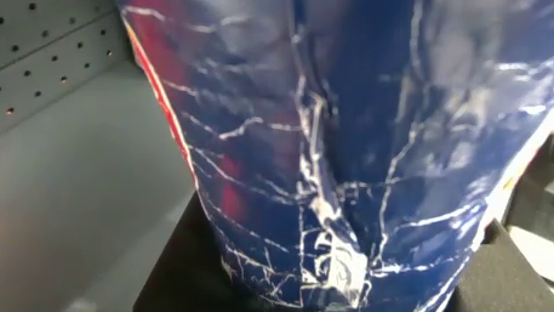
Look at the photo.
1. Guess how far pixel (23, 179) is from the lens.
~29.5 cm.
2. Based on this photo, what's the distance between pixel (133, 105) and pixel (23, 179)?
~10.4 cm.
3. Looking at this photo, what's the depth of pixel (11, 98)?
~31.1 cm.
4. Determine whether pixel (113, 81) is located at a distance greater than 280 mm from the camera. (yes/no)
Yes.
